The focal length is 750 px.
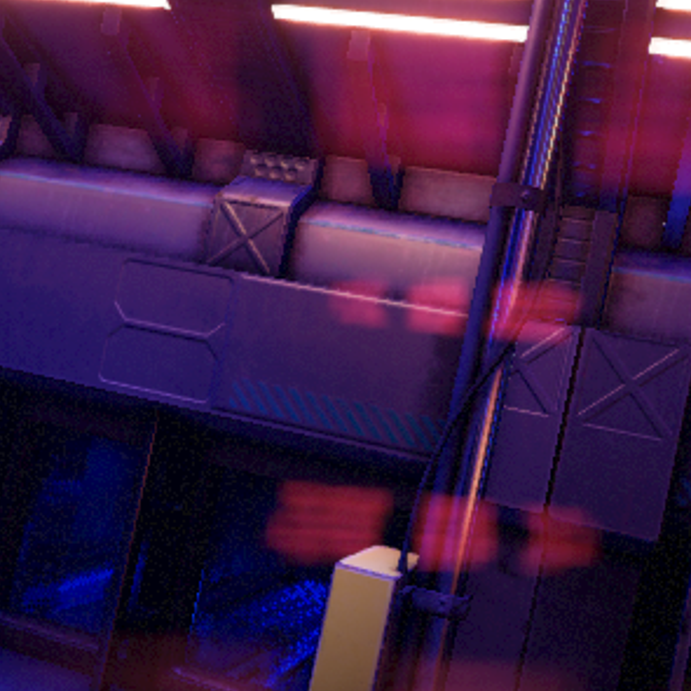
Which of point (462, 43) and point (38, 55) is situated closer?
point (462, 43)

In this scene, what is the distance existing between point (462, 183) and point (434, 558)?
2.15 metres

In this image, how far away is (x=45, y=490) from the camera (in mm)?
4551

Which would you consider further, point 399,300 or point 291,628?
point 291,628

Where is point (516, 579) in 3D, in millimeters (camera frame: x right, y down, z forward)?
(796, 1082, 3285)

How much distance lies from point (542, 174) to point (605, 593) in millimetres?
2009

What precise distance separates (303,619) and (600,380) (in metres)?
2.12

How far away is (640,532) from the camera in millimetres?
2632

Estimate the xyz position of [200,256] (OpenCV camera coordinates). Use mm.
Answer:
(-687, -422, 3911)

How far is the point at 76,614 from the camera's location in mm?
4381

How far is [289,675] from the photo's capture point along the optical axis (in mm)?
3903

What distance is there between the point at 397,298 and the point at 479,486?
163 cm

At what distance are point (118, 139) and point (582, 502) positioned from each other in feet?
10.4

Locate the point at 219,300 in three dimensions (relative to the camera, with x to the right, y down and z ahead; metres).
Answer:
(-0.54, -0.18, 3.52)

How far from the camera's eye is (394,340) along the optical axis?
3.21m

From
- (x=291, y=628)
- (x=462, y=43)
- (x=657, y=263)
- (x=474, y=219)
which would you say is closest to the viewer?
(x=462, y=43)

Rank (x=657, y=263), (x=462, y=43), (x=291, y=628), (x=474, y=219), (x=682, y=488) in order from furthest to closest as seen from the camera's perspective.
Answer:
(x=291, y=628) → (x=474, y=219) → (x=657, y=263) → (x=462, y=43) → (x=682, y=488)

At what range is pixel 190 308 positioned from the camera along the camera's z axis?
11.7 feet

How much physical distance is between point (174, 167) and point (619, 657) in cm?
323

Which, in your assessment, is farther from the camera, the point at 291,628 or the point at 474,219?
the point at 291,628

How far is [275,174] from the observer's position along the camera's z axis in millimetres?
3919

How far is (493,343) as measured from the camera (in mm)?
2044

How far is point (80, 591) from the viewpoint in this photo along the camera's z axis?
4388mm
